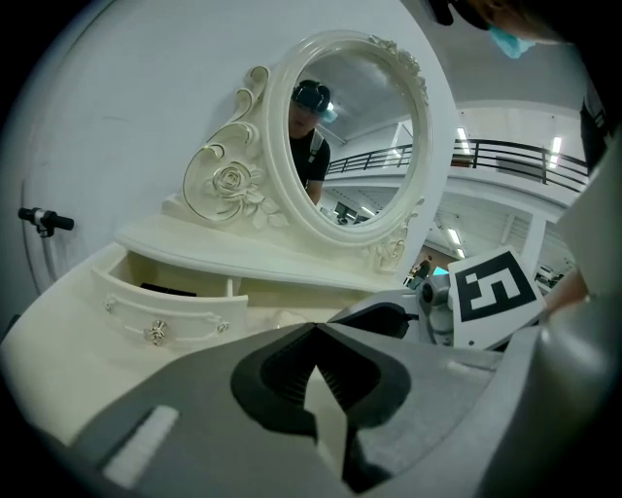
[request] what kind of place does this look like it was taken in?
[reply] it looks like a big indoor space with white walls and a railed upper level.
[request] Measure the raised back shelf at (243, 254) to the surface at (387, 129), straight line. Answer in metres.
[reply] 5.520 meters
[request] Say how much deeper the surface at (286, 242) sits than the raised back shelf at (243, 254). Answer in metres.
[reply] 0.109 meters
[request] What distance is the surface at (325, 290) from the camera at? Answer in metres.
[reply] 0.410 meters
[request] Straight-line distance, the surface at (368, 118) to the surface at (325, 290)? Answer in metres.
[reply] 5.317 meters
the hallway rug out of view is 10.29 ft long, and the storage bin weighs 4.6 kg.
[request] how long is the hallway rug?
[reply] the hallway rug is 10.29 ft long.
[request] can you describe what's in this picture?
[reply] a fisheye view past a gripper shows a cream vanity with an open drawer and an ornate mirror reflecting a person in a dark top, with a black and white marker off to the right.
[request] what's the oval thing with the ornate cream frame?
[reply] a mirror
